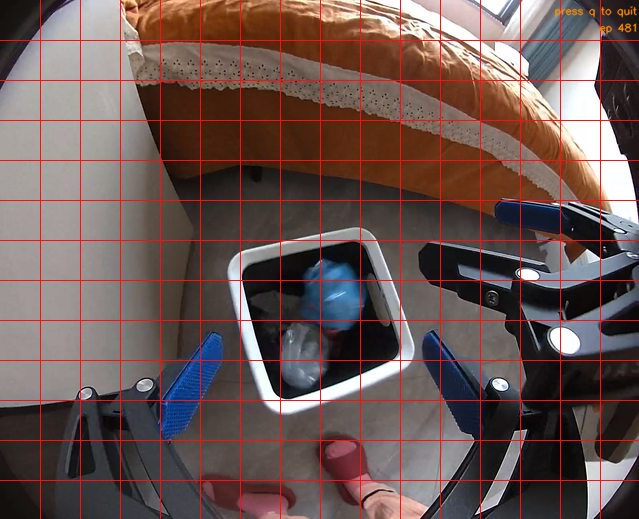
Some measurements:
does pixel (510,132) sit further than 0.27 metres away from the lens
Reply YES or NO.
YES.
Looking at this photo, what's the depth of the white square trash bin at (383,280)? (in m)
0.330
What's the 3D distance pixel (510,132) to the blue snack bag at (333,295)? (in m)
0.510
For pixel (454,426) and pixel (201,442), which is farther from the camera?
pixel (454,426)
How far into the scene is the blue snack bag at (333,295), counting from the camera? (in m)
0.312
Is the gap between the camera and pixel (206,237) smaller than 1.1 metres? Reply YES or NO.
YES.
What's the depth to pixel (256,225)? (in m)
0.634
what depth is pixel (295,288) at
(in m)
0.502
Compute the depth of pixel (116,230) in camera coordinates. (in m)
0.204
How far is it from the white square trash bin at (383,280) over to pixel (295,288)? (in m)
0.222
